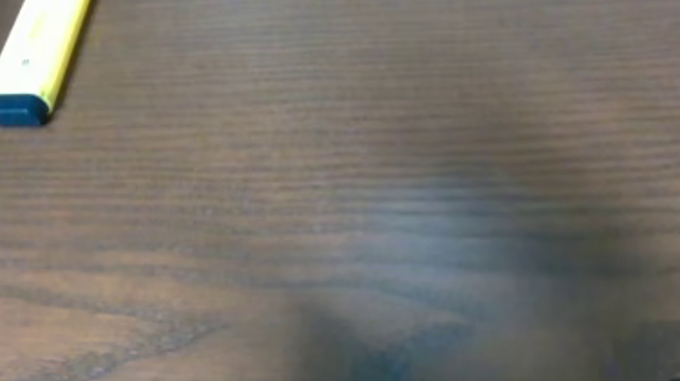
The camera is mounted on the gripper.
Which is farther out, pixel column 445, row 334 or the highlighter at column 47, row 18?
The highlighter at column 47, row 18.
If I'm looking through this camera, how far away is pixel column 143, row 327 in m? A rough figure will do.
Approximately 0.19 m.
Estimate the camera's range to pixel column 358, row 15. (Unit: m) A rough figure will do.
Approximately 0.26 m.
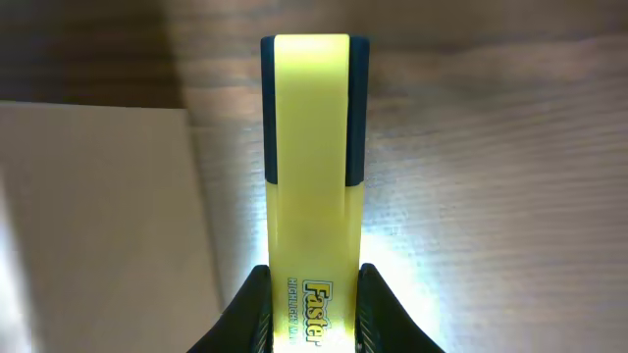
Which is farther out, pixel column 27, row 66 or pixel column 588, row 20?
Pixel column 27, row 66.
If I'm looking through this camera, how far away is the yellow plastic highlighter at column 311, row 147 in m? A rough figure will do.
Approximately 0.07 m.
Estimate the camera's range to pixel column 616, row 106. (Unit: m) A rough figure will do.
Approximately 0.14 m.
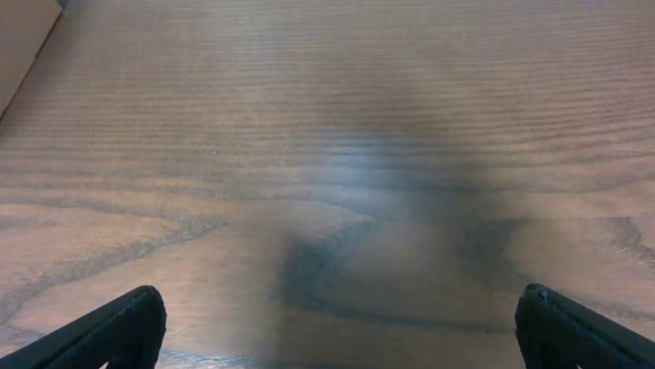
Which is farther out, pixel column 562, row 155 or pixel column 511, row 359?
Pixel column 562, row 155.
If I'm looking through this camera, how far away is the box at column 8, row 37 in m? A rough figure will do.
Approximately 0.22 m.
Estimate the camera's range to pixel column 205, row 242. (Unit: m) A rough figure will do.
Approximately 0.19 m.
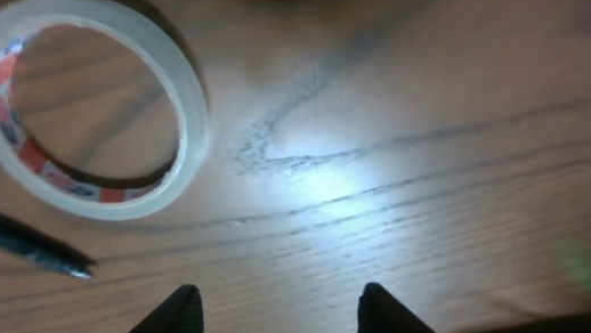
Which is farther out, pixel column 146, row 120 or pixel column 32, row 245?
Pixel column 32, row 245.
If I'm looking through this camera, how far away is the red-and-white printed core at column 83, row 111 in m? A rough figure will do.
Approximately 0.15 m.
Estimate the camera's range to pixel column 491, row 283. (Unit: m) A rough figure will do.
Approximately 0.20 m.
